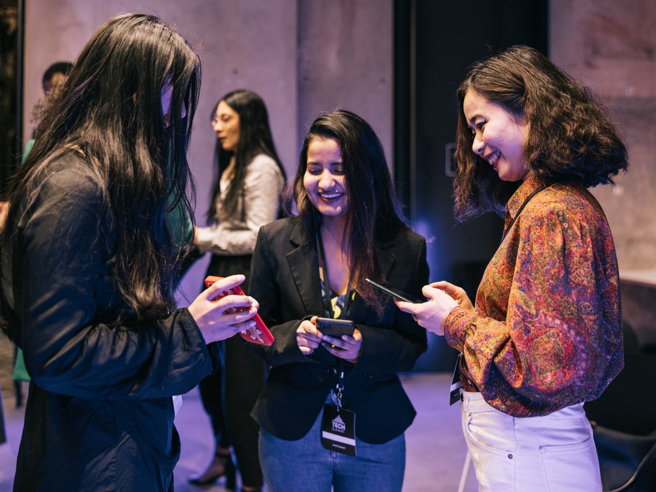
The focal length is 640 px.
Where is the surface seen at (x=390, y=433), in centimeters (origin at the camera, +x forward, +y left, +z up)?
(189, -18, -55)

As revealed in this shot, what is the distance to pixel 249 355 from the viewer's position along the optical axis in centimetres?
314

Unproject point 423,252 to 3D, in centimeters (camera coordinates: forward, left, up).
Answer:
(209, -31, -2)

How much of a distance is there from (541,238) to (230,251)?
2.11m

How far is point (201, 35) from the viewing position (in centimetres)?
481

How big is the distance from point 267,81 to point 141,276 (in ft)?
12.7

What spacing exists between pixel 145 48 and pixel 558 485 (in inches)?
50.8

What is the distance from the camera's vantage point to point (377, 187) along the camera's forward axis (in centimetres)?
211

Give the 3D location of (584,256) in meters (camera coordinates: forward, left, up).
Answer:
(1.34, -0.53, -0.02)

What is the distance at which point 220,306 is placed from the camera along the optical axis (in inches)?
50.5

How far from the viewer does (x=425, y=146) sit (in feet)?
17.7

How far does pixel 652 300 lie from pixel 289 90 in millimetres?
2956

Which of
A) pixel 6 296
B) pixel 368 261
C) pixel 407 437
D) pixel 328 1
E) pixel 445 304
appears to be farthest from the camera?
pixel 328 1

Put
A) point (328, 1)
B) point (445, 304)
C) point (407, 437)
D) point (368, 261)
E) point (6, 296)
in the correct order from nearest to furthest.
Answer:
point (6, 296)
point (445, 304)
point (368, 261)
point (407, 437)
point (328, 1)

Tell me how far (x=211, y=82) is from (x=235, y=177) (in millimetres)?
1794

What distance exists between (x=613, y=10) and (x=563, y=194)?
394cm

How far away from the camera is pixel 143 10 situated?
4520 mm

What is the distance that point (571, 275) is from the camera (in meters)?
1.33

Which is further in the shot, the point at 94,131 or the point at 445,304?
the point at 445,304

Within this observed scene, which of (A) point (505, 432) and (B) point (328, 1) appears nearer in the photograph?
(A) point (505, 432)

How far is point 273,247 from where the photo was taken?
6.86ft

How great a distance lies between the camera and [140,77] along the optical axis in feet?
4.26

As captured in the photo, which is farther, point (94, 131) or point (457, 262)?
point (457, 262)
